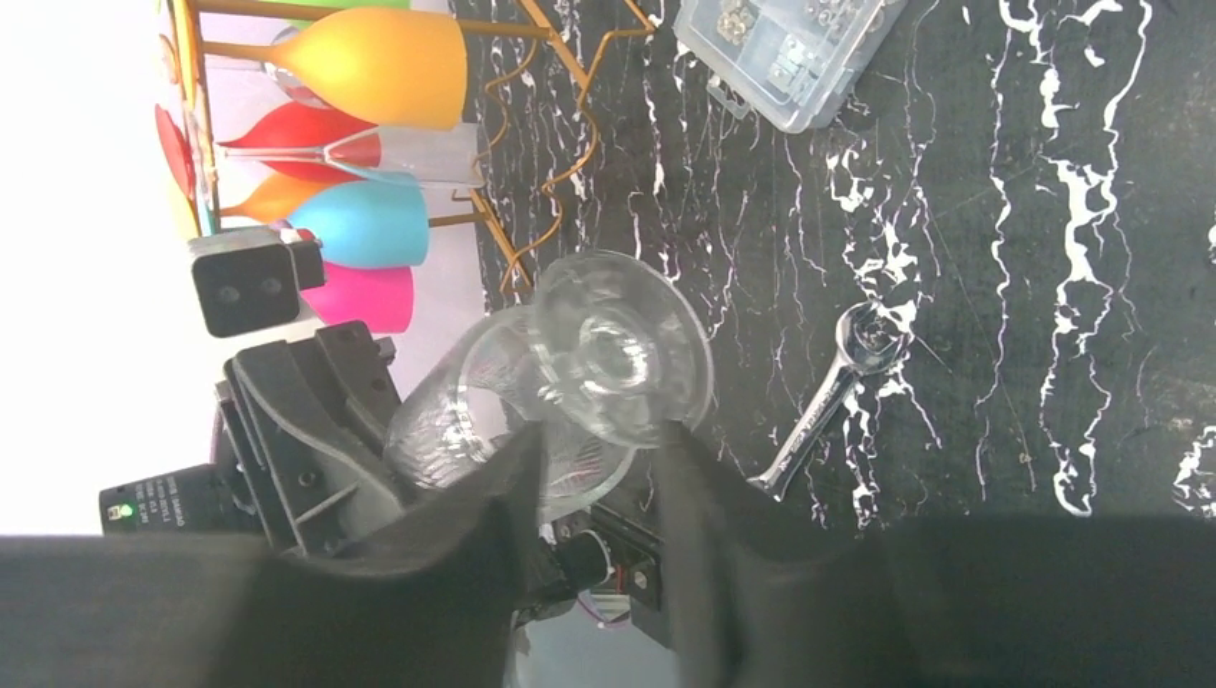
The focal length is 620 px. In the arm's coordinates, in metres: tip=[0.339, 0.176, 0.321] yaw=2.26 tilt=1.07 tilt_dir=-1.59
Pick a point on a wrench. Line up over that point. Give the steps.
Wrench: at (872, 347)
Spot straight below the gripper: (601, 429)
Offset right in the picture: about -0.107 m (measured in the arm's xy plane; from this camera angle, the point appears right of the landing spot)
Offset up in the picture: about -0.050 m (measured in the arm's xy plane; from this camera angle, the point appears above the landing spot)
Picture right, in the arm's axes = (cos(yaw), sin(yaw)) = (cos(2.26), sin(2.26)) = (-0.636, 0.772)
Picture up, in the arm's axes = (-sin(yaw), cos(yaw)) = (-0.772, -0.636)
Move = offset right * picture right + offset up * picture up = -0.107 * (-0.636, 0.772) + (-0.050) * (-0.772, -0.636) = (0.107, -0.051) m
Goal = tip + move = (0.339, 0.176) + (0.107, -0.051) = (0.446, 0.125) m
Distance to move = sqrt(0.107^2 + (-0.051)^2) = 0.119 m
Lined up before the move (within 0.02 m)? 0.119 >= 0.02, so no
